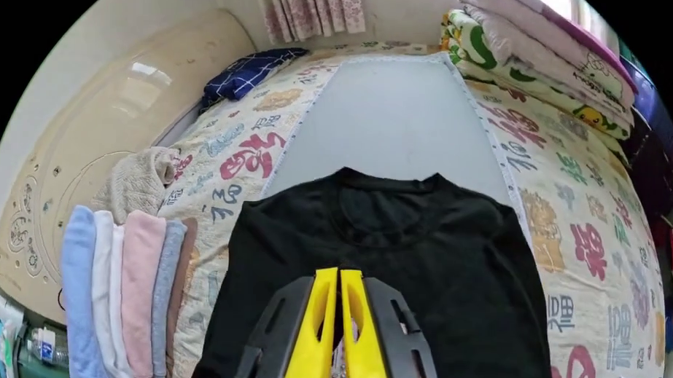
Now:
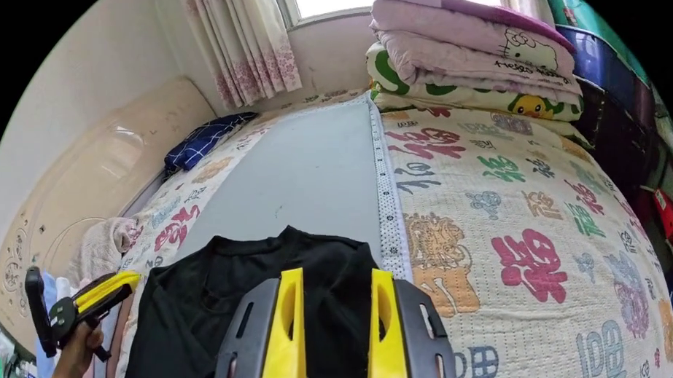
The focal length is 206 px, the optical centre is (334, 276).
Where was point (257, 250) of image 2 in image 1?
[403, 190]
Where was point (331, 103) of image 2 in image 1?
[397, 53]
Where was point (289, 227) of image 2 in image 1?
[437, 175]
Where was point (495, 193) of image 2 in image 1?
[571, 189]
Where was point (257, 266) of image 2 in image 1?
[409, 205]
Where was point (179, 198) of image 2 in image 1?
[242, 125]
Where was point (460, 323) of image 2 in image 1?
[555, 277]
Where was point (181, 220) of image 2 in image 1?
[257, 147]
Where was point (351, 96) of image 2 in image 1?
[418, 51]
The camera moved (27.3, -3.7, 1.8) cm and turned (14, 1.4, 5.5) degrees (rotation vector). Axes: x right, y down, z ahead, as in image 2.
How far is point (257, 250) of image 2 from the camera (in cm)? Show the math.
Same point in image 1: (403, 190)
Lens distortion: too large to triangulate
Depth ≈ 39.3 cm
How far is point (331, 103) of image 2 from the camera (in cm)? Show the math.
Same point in image 1: (397, 53)
Lens distortion: too large to triangulate
Depth ≈ 105.0 cm
